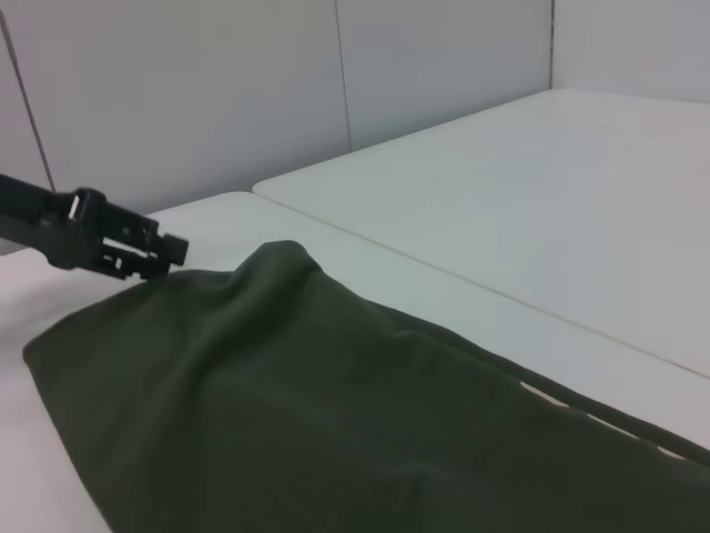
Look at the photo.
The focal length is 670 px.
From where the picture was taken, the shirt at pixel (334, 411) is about 38.7 centimeters away.
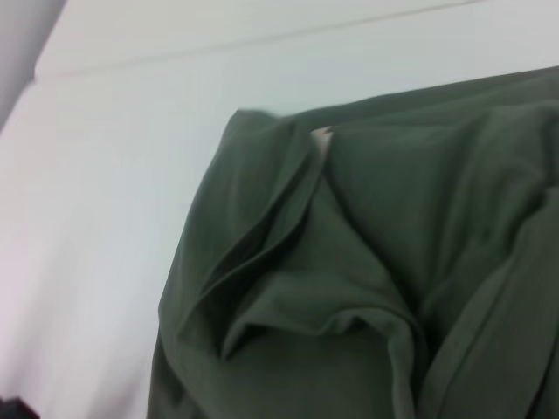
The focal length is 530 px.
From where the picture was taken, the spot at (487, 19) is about 33.4 centimeters away.
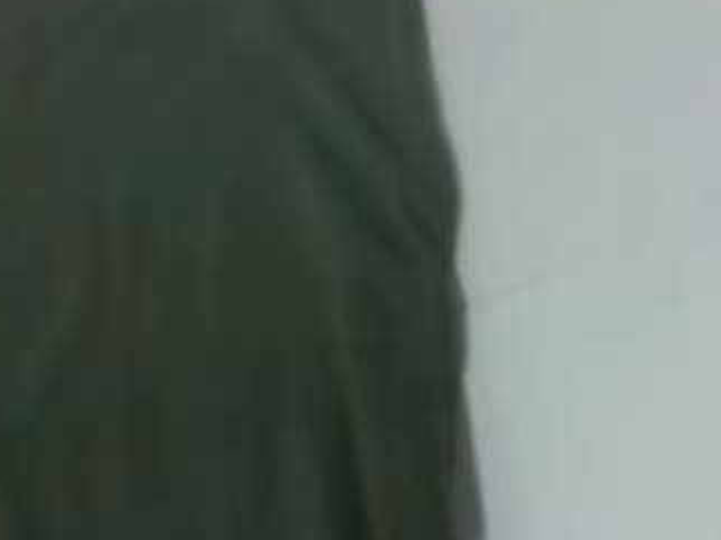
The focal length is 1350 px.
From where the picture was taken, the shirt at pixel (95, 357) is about 44.2 centimeters away.
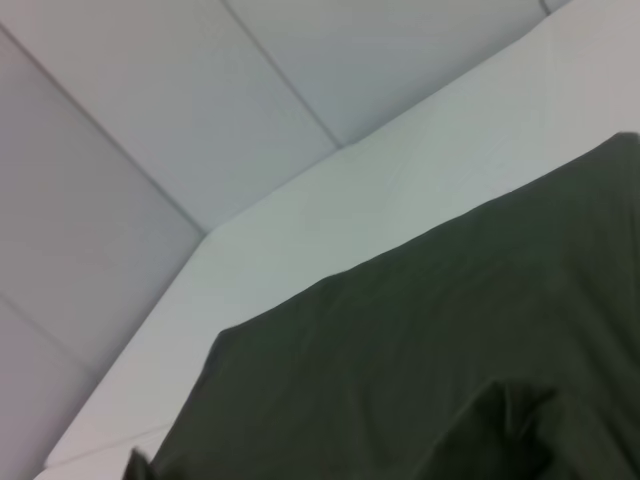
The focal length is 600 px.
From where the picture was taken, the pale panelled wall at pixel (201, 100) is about 108.7 centimeters away.
